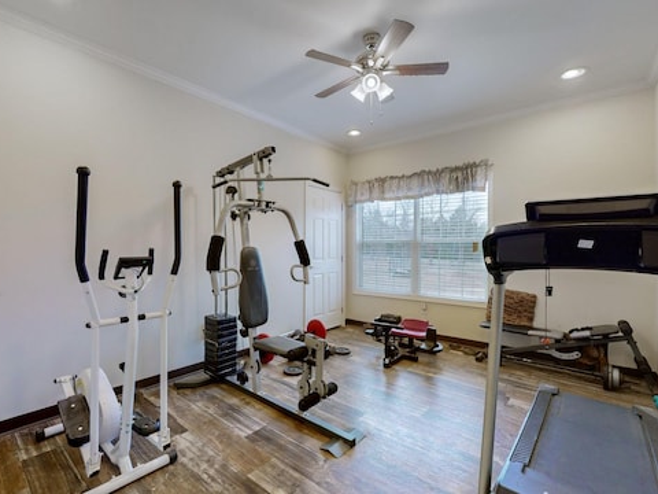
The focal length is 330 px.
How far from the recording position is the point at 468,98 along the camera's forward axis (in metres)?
3.51

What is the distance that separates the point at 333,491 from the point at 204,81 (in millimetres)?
3360

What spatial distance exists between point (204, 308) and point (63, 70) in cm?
226

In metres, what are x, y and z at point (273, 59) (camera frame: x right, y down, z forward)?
(-0.48, -1.57, 2.72)

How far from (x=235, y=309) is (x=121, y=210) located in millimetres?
1519

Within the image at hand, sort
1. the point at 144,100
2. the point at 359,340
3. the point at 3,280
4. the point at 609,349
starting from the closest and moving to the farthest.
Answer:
the point at 3,280 < the point at 144,100 < the point at 609,349 < the point at 359,340

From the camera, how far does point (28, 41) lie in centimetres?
214

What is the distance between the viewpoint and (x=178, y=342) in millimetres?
3031

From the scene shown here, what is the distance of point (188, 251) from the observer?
10.2 ft

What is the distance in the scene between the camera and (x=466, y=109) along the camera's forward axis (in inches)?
149

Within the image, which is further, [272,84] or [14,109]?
[272,84]

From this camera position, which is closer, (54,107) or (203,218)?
(54,107)

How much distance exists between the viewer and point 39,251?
2186 millimetres

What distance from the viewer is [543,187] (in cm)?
374

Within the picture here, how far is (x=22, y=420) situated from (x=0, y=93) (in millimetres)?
2211

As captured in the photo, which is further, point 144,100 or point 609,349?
point 609,349

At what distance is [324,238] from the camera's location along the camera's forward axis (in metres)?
4.83

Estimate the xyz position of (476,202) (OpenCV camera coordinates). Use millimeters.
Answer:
(1789, -549, 4167)

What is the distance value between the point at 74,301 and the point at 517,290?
435 centimetres

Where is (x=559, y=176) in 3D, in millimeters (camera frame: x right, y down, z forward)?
(2431, -751, 3655)

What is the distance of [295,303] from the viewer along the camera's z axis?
4275mm

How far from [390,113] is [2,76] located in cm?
343

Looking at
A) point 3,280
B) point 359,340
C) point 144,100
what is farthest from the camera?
point 359,340
